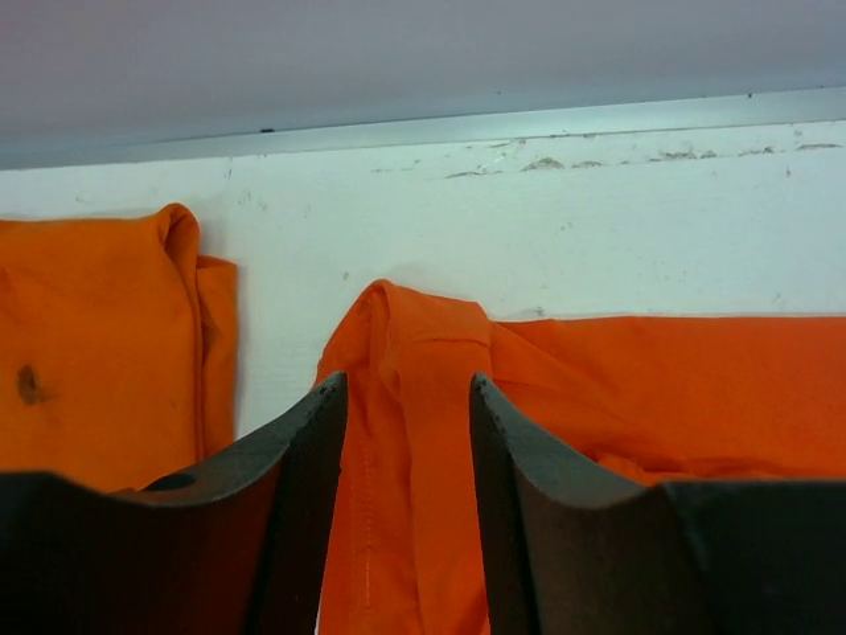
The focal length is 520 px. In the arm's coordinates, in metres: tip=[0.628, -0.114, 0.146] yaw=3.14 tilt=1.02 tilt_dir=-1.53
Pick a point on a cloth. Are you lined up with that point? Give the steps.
Cloth: pixel (119, 320)
Where the gripper would land, going straight down: (425, 410)
Error right in the image ≈ -0.159 m
Error up in the image ≈ 0.045 m
Image right, in the arm's axes = (cos(yaw), sin(yaw)) = (cos(3.14), sin(3.14)) = (-1.000, 0.002)
Image up, in the arm's axes = (-sin(yaw), cos(yaw)) = (-0.002, -1.000)
Move = error right · image right + error up · image up = -0.159 · (-1.000, 0.002) + 0.045 · (-0.002, -1.000) = (0.159, -0.045) m
New position = tip + move = (0.628, -0.114) + (0.159, -0.045) = (0.787, -0.159) m
Distance to move = √(0.159² + (-0.045)²) = 0.165 m
Lined up (within 0.02 m)? 0.165 ≥ 0.02, so no
